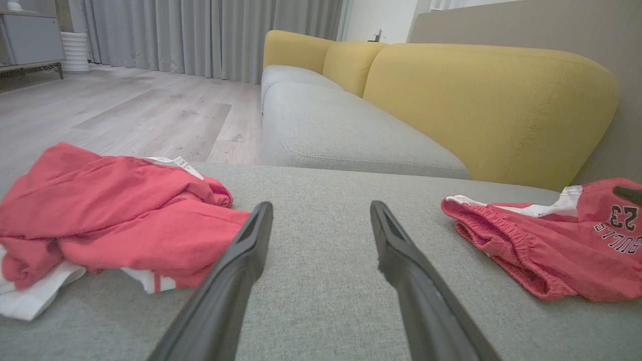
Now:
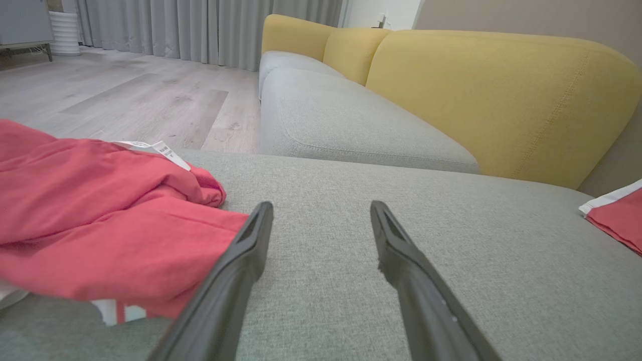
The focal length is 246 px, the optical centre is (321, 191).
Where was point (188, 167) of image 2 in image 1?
[202, 177]
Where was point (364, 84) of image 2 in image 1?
[361, 96]
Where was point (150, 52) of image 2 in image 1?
[156, 68]
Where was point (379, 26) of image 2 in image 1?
[375, 39]
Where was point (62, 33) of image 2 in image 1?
[73, 52]
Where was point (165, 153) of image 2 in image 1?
[184, 166]
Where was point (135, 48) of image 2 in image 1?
[141, 65]
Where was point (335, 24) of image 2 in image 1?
[333, 37]
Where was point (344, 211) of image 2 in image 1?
[332, 211]
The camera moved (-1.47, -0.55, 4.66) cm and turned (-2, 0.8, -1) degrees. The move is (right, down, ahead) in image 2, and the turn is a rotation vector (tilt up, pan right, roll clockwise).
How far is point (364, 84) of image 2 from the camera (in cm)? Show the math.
In image 1: (361, 96)
Lens distortion: small
With the camera's turn undone = (361, 96) rotated by (2, -0.8, 1) degrees = (360, 87)
Disparity in x = 360 - 364 = -4 px, too small to triangulate
Depth by eye: about 157.5 cm
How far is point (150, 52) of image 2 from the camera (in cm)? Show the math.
In image 1: (156, 68)
Lens distortion: small
With the camera's turn undone = (156, 68) rotated by (2, -0.8, 1) degrees = (150, 53)
Disparity in y = 53 - 52 = 1 px, too small to triangulate
Depth by eye: about 288.0 cm
